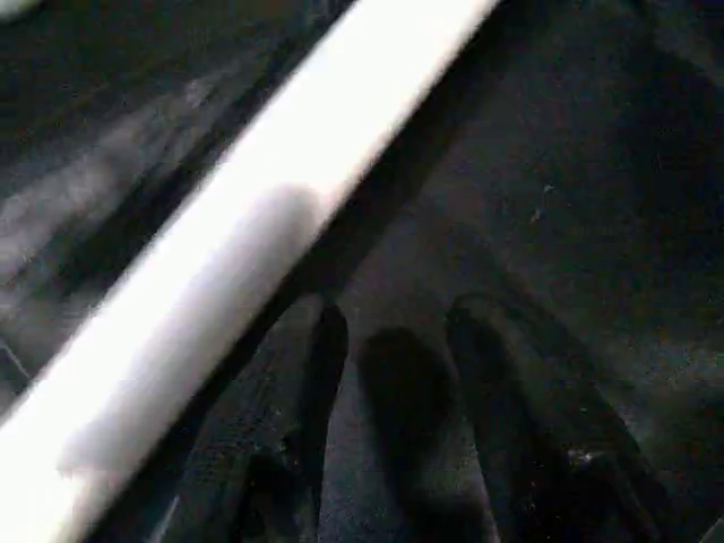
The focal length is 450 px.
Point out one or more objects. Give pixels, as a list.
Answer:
- leg (260,227)

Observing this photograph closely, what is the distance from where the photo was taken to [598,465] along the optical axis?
0.058 metres
